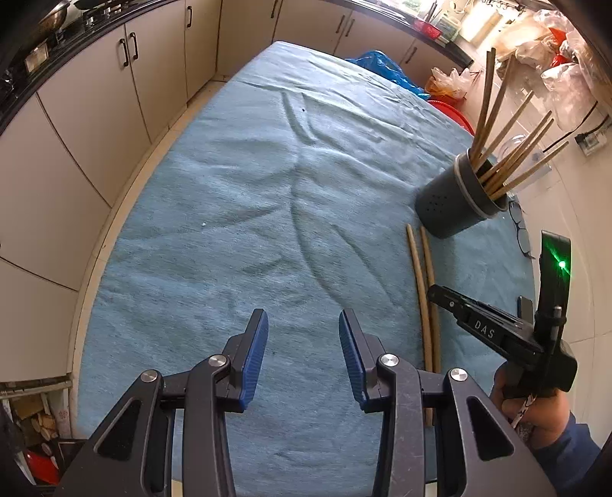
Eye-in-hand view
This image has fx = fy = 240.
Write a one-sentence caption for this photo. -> A robot gripper faces a cloth-covered table in a kitchen, with a container of chopsticks and a hand holding another gripper on the right.
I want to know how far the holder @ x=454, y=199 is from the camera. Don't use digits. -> Twenty-one centimetres.
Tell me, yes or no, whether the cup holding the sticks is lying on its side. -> No, it's upright.
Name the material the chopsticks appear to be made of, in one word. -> Wood
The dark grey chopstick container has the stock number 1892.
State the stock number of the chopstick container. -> 1892
